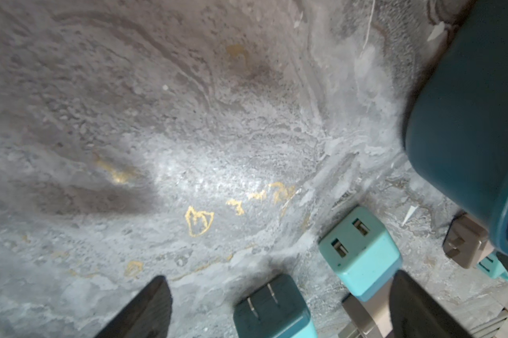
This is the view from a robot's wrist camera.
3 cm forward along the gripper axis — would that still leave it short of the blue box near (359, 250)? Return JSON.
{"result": true}
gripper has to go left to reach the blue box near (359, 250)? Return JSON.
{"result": false}
